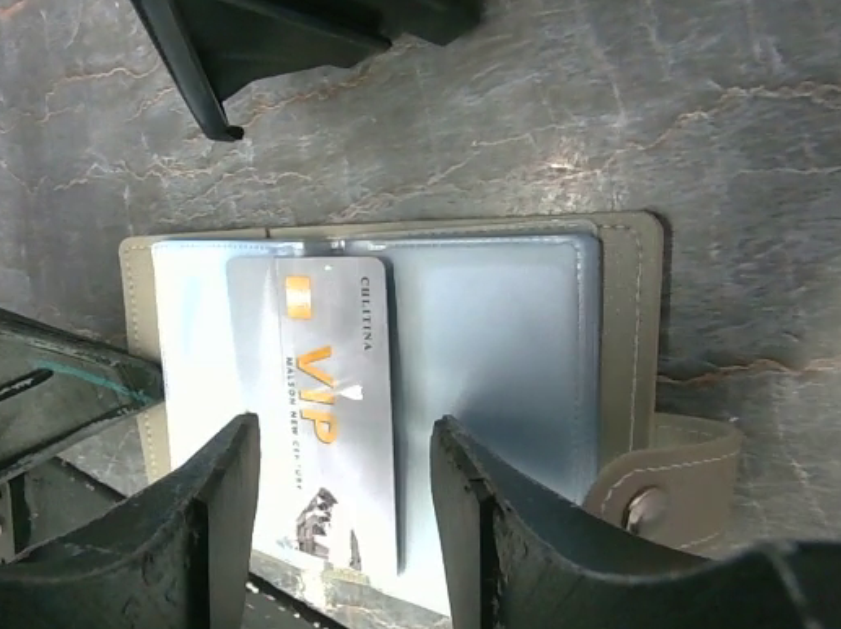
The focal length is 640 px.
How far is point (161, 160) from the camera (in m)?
0.21
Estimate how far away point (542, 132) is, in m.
0.14
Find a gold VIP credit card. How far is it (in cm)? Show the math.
Location: (308, 314)
Endpoints: (305, 257), (318, 558)
Span in pixels = √((318 − 305)² + (558 − 257)²) = 301 px
True span ≈ 8.6 cm
Distance from the camera = focal length × true span / span in pixels = 640 × 8.6 / 301 = 18.3 cm
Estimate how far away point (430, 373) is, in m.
0.15
